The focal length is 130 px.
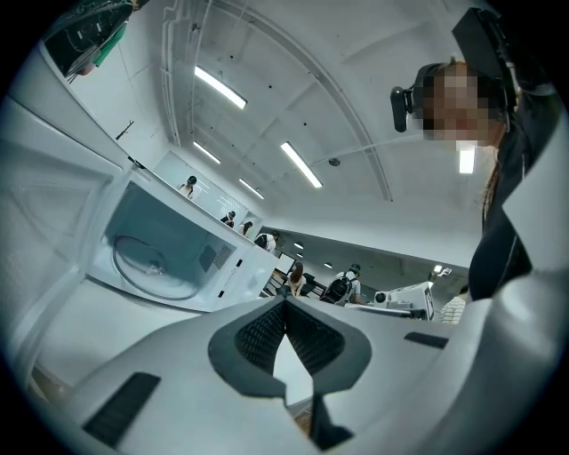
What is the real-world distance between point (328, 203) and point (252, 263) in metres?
4.006

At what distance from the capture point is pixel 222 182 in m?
5.024

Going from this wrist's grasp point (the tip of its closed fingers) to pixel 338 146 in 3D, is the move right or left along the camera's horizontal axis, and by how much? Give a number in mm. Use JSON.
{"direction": "right", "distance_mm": 1166}

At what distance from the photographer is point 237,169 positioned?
17.521ft

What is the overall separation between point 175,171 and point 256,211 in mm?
3724

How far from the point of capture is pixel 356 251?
4.538 m

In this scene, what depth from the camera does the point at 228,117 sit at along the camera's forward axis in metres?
2.995

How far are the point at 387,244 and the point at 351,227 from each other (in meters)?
0.971

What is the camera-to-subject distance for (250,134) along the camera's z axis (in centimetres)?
334.8

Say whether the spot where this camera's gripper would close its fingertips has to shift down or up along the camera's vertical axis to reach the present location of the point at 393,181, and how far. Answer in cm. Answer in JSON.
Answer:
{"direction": "up", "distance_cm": 104.5}

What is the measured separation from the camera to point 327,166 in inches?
120.00

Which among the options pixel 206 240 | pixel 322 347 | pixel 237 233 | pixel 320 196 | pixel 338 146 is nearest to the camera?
pixel 322 347

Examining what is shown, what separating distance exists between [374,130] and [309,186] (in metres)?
2.576

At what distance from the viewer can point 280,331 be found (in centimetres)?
9.6

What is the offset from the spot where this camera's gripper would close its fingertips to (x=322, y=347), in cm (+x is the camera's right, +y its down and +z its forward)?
(1.6, 1.8, -4.7)

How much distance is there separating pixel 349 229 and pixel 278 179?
2981 mm

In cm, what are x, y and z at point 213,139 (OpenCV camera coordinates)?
(-257.4, -338.5, 411.5)

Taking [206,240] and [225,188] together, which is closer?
[206,240]

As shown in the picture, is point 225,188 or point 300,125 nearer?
point 300,125

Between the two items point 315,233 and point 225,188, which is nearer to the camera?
point 315,233

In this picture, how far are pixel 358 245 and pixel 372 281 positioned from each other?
2633mm

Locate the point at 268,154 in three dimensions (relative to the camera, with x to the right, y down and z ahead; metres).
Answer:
(-0.427, -2.312, 3.770)

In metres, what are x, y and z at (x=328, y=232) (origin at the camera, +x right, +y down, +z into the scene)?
(1.248, 0.077, 3.559)

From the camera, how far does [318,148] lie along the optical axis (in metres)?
2.795

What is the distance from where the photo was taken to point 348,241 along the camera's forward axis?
3.029m

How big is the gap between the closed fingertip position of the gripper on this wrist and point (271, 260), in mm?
282

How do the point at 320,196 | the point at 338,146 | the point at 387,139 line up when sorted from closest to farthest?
the point at 387,139, the point at 338,146, the point at 320,196
